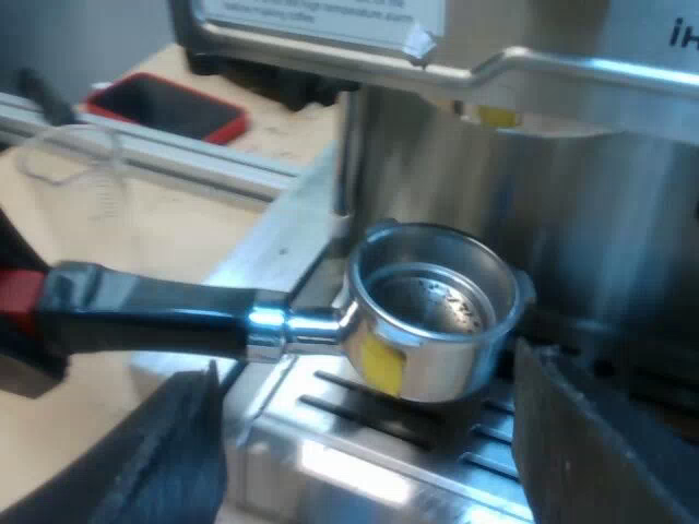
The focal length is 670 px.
* **farther from lens, point (44, 241) or point (95, 31):** point (95, 31)
* **camera depth of point (172, 329) (millimetres):** 229
* **measured depth of point (269, 147) (millimetres):** 568
* **point (664, 308) distance from lens (millimetres):** 323
* **depth at point (466, 372) (millimetres):** 223
* **point (62, 175) distance from viewpoint (millimetres):** 374
